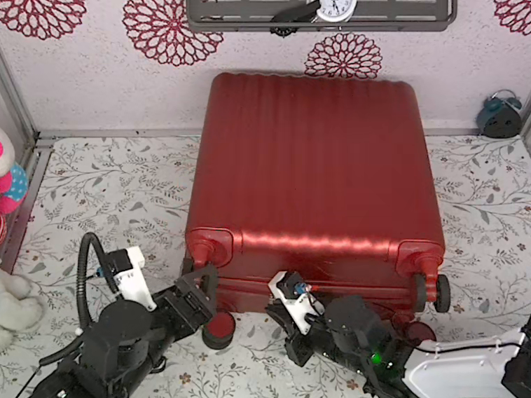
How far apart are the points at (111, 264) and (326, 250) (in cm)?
30.5
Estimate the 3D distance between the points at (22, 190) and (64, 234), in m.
0.121
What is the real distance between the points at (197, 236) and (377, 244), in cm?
26.3
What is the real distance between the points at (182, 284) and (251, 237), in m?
0.137
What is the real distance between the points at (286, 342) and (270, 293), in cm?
7.4
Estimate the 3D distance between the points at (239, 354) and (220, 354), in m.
0.033
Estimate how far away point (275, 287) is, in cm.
75.7
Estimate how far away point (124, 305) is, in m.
0.589
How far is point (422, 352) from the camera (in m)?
0.652
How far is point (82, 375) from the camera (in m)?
0.593
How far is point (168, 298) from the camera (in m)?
0.661
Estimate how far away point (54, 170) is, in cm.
116.7
